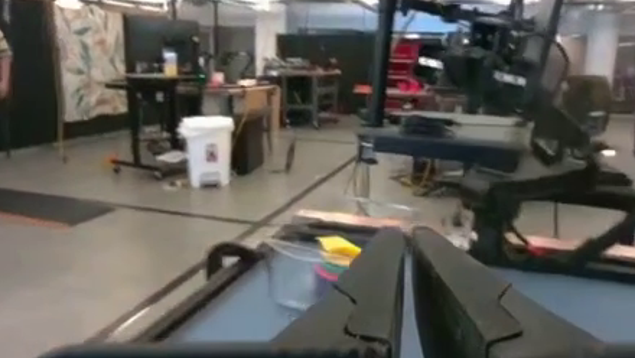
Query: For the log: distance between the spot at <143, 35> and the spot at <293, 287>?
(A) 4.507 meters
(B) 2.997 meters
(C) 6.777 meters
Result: A
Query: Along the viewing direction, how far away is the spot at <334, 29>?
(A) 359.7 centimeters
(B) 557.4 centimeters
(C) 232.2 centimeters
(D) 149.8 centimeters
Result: B
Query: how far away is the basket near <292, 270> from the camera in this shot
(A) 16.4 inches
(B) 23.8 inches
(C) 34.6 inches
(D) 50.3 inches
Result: B
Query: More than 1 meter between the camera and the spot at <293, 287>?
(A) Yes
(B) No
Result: B
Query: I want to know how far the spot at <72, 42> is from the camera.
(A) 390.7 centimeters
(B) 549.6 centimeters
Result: B
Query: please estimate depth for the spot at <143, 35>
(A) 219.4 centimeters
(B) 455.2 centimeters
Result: B
